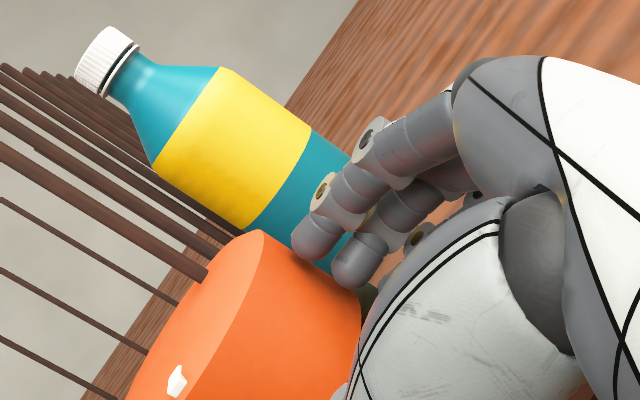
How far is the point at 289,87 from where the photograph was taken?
2143 millimetres

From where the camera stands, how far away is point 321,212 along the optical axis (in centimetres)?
19.8

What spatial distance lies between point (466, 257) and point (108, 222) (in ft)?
0.57

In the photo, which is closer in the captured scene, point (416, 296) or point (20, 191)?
point (416, 296)

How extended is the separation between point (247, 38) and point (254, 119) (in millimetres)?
1868

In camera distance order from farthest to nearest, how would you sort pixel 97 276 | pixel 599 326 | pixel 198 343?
pixel 97 276, pixel 198 343, pixel 599 326

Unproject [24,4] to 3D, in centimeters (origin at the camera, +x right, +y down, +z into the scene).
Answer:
(-95.3, -63.1, 194.4)

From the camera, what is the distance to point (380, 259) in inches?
8.28

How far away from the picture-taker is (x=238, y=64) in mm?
2098

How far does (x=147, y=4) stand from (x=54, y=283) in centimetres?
100.9

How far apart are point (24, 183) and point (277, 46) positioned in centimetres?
97.7

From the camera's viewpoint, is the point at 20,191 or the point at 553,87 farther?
the point at 20,191

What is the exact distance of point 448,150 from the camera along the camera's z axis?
153 mm

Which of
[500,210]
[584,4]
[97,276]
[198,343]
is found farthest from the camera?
[97,276]

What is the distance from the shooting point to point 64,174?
2048mm

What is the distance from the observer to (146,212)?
0.28 meters

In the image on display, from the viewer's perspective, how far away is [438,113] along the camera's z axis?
0.15 meters

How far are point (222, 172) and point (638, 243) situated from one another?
0.25m

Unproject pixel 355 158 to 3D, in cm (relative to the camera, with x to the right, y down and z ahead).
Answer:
(1.1, -1.3, 18.4)

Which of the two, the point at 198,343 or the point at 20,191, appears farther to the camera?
the point at 20,191

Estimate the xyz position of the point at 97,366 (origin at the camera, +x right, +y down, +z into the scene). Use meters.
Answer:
(-0.801, 0.600, 2.171)

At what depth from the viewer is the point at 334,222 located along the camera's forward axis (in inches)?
7.87

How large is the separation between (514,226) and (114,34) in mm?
273
